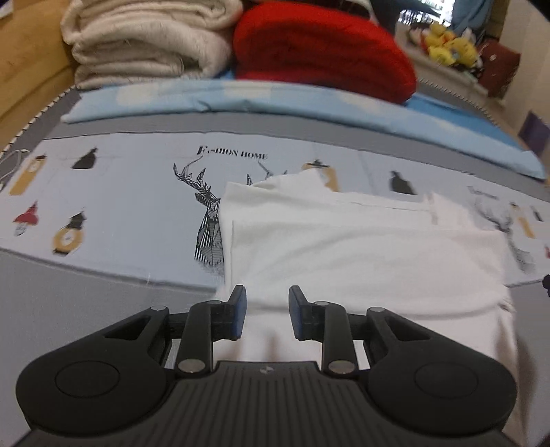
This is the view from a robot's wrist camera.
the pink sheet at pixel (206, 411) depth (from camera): Not in view.
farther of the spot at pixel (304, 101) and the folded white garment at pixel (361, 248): The spot at pixel (304, 101).
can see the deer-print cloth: Yes.
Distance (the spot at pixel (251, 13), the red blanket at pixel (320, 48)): 22.9 centimetres.
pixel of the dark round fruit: Dark round fruit not visible.
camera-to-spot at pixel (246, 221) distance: 31.8 centimetres.
